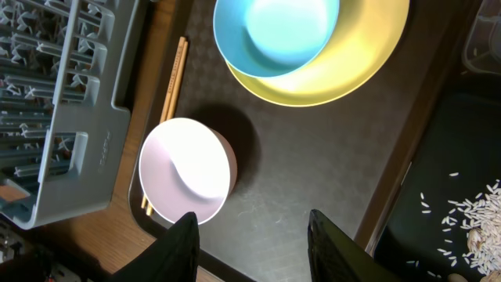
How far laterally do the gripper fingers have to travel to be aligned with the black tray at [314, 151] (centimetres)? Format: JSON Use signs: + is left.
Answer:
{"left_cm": -7.0}
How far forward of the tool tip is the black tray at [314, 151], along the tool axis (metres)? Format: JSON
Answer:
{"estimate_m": 0.172}
